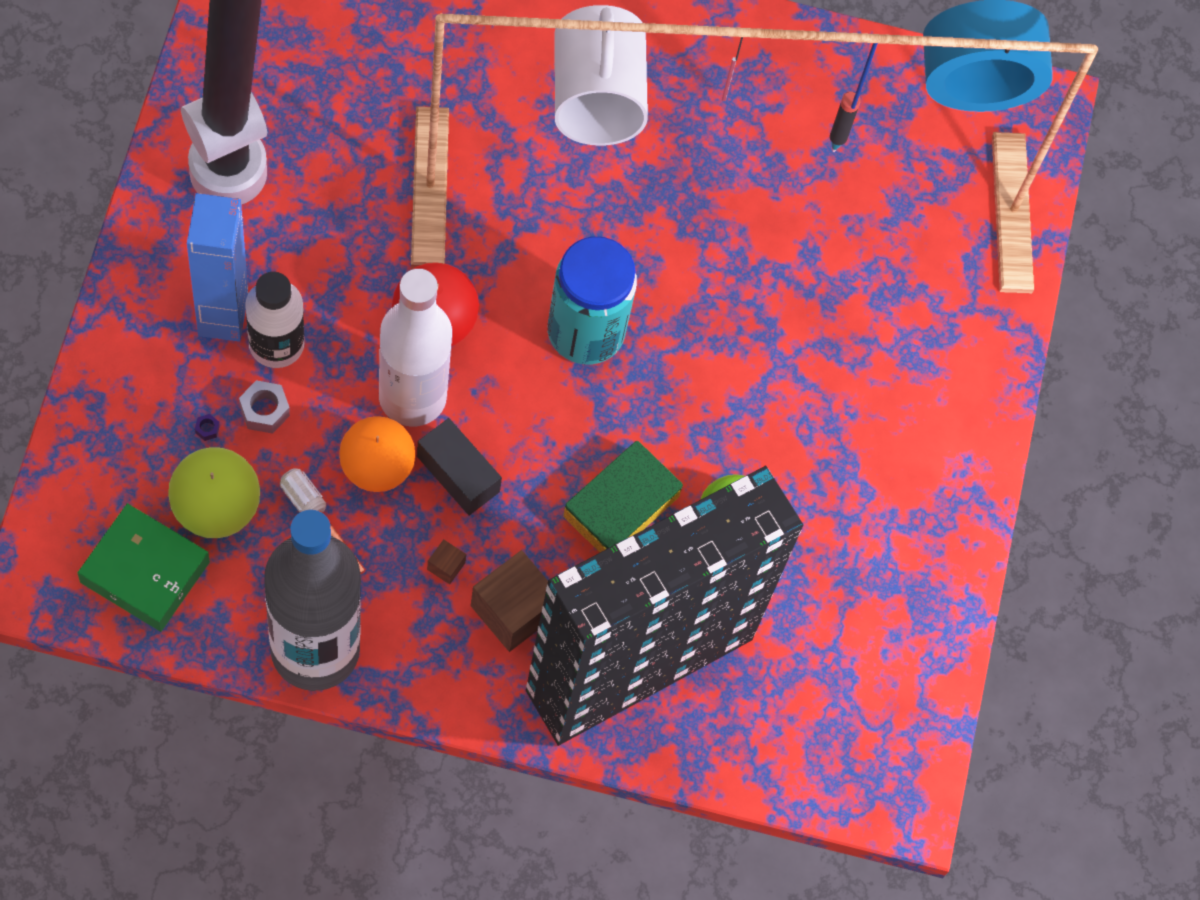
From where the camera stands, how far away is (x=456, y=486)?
2.412m

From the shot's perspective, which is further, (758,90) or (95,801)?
(95,801)

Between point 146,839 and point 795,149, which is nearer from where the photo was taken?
point 795,149

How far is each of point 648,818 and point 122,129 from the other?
1086 millimetres

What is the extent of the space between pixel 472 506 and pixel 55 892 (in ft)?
3.255

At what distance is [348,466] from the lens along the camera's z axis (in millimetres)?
2402

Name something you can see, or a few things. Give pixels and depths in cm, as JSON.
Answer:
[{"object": "box", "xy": [659, 604], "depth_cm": 212.1}, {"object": "sponge", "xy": [623, 498], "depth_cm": 242.7}]

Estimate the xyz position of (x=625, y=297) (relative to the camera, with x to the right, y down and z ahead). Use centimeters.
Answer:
(2.2, -13.0, 239.5)

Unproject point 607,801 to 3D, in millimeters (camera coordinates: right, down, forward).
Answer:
(9, 406, 3243)

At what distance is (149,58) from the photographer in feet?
11.629

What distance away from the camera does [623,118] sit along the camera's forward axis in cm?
236.9

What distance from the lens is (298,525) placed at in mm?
2106

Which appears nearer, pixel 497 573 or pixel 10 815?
pixel 497 573

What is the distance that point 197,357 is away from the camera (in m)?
2.473

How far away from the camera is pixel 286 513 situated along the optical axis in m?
2.427

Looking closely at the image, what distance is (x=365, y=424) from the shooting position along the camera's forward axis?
7.889 ft

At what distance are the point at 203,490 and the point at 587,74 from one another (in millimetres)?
473

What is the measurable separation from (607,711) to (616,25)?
1.869 feet
